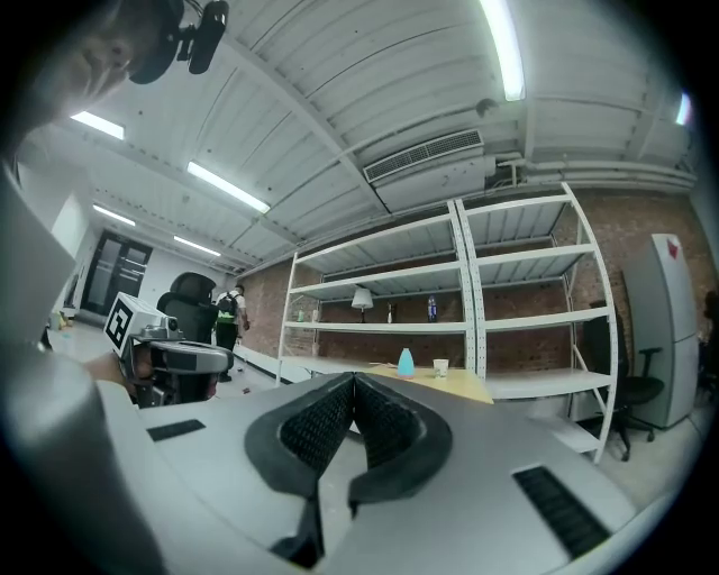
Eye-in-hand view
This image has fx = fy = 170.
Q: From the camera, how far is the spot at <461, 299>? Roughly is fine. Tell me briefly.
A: Maybe 5ft.
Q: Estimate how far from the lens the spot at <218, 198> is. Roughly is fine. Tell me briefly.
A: About 7ft.
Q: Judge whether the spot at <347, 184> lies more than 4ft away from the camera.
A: Yes
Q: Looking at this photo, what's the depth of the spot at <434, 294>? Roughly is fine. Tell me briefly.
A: Approximately 6ft.
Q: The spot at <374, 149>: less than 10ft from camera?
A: Yes
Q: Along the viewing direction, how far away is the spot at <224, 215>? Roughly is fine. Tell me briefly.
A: About 9ft from the camera.
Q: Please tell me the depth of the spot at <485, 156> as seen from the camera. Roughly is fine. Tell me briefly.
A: The depth is 4ft.
